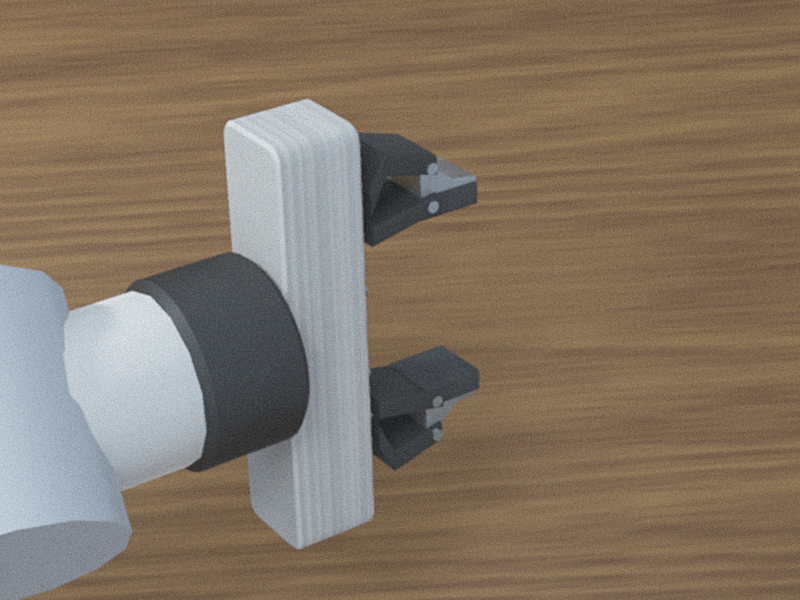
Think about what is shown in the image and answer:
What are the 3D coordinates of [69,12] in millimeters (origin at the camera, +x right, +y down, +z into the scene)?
(-162, -141, 1001)

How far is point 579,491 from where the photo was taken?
3.023 feet

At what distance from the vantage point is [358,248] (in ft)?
2.35

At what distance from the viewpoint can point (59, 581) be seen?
0.70 m

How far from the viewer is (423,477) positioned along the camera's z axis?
922 mm

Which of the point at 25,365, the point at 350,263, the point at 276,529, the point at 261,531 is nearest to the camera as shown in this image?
the point at 25,365

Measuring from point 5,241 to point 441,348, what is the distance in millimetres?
261

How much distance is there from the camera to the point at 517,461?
0.93 m

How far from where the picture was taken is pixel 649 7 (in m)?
1.01

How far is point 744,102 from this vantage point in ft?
3.26

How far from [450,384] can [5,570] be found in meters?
0.19

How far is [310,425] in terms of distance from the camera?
0.74 metres

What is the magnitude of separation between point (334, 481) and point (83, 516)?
0.14 m

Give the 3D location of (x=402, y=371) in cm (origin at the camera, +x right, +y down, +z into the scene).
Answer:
(0.1, 2.7, 78.2)

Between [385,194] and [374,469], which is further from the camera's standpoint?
[374,469]

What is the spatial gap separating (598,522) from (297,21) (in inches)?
11.35

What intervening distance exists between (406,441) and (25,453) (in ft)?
0.60

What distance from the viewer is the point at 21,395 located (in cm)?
64.8

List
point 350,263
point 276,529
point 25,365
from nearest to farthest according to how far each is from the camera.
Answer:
point 25,365
point 350,263
point 276,529

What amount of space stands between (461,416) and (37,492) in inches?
12.96

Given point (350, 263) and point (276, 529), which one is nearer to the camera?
point (350, 263)

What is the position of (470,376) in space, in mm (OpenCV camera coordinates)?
(27, 29, 781)

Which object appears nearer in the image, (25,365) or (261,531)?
(25,365)
